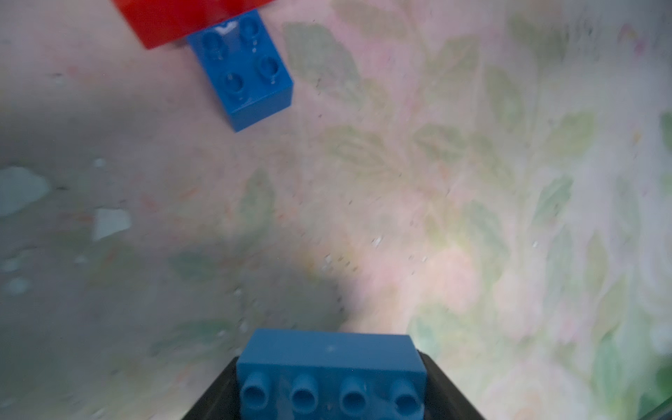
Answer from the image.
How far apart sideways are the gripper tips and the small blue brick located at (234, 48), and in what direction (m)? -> 0.038 to the left
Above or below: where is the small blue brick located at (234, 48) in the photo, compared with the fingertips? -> above
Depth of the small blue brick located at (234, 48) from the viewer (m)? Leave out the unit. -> 0.094
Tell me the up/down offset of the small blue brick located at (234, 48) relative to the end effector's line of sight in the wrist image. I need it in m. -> 0.104 up
